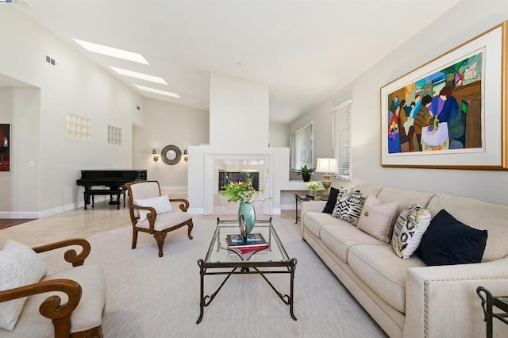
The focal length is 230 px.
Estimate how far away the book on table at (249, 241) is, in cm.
215.4
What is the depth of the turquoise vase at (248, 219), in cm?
232.6
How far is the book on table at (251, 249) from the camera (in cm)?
200.6
